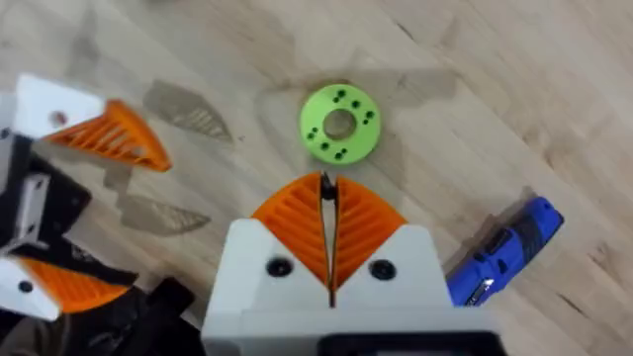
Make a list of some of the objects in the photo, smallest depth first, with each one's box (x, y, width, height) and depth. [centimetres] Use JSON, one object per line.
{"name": "green round disc", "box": [300, 84, 81, 80], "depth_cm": 39.6}
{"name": "blue electric screwdriver", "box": [447, 197, 118, 110], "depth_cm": 41.8}

